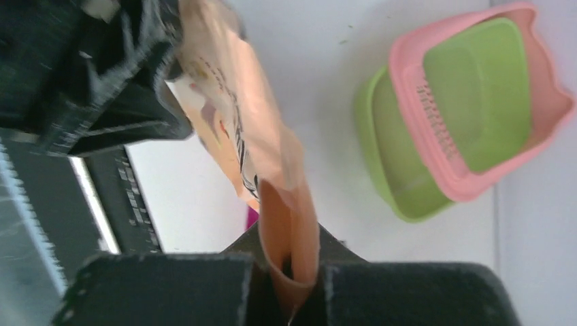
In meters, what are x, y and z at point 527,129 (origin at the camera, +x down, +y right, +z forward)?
(-0.066, 0.461, 0.565)

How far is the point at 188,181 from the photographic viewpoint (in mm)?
427

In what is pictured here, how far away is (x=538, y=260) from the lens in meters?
0.660

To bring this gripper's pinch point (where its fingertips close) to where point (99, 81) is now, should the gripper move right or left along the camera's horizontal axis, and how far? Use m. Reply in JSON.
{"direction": "left", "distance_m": 0.070}

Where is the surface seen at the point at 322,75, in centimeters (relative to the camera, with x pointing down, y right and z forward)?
(-14.2, 5.2, 47.7)

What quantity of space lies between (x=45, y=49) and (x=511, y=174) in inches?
31.90

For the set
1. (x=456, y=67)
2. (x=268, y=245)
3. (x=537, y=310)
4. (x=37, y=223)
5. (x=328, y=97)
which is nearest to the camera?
(x=268, y=245)

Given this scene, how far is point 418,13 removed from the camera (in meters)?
0.524

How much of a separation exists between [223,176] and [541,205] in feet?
2.177

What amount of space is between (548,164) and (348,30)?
19.24 inches

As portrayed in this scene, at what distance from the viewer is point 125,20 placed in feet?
0.324

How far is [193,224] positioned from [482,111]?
1.991ft

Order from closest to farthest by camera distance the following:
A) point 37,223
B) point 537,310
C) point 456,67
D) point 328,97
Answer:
1. point 37,223
2. point 328,97
3. point 456,67
4. point 537,310

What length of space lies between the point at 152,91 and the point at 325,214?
1.421 feet

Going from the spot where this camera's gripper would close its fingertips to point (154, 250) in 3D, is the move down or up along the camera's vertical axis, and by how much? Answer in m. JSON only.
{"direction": "down", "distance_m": 0.110}

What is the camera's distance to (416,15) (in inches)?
20.66

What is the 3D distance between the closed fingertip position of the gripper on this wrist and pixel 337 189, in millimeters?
384

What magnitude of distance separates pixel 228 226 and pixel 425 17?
0.508m

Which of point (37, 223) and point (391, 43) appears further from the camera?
point (391, 43)

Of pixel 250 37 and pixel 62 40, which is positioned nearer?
pixel 62 40

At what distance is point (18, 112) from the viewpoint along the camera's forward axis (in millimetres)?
118

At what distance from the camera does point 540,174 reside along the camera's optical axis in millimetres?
604

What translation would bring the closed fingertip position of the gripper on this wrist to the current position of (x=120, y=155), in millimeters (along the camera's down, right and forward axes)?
(-27, -225, 239)

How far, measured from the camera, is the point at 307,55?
0.462 m

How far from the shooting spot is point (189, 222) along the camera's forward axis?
0.438 metres

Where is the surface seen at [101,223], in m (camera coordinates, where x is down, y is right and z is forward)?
(0.081, -0.256, 0.392)

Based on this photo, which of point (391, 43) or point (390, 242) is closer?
point (391, 43)
